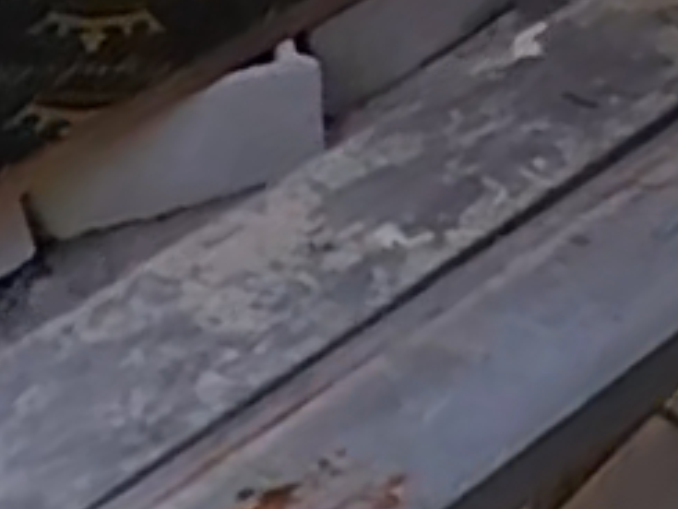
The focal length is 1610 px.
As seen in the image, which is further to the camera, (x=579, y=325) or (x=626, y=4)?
(x=626, y=4)

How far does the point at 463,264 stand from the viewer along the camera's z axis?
76.7 centimetres

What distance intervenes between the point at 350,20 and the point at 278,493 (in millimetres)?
1395

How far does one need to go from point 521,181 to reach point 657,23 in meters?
0.154

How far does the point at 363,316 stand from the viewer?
75.2cm

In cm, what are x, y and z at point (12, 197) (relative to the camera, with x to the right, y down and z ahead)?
(-37.4, -6.5, 185.0)

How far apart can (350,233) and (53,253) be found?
1.229 m

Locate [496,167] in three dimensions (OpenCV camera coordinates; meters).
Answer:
(0.081, -0.045, 0.823)

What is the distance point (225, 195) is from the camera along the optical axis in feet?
6.758

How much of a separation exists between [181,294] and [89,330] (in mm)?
47

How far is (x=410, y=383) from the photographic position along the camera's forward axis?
72.0cm

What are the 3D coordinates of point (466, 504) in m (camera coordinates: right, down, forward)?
(0.054, 0.106, 0.694)

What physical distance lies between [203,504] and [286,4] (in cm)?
131.6

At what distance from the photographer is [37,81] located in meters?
1.883

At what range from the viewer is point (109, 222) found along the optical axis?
2.000 metres

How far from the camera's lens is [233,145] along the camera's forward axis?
1.988 meters

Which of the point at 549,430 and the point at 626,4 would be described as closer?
the point at 549,430

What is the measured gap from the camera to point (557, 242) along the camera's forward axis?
0.774 meters

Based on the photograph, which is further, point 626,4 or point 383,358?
point 626,4

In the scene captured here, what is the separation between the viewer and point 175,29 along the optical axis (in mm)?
1922

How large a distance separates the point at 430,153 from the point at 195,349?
173mm
